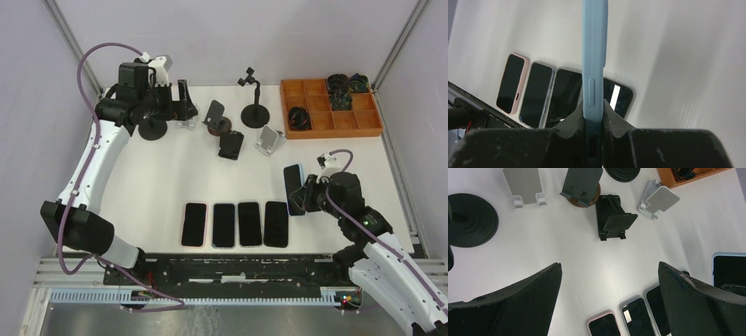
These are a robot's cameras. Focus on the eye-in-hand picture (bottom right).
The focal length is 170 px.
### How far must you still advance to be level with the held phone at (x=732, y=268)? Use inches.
~4.3 inches

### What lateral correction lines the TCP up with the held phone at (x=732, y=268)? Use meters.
right: 0.275 meters

